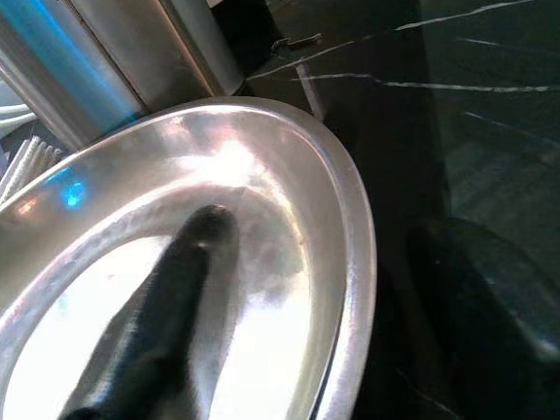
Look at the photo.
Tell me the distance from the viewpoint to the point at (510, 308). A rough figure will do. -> 6cm
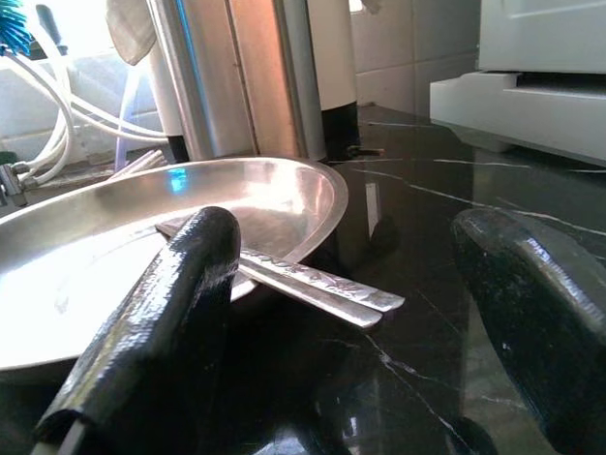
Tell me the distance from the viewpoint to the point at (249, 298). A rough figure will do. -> 12cm
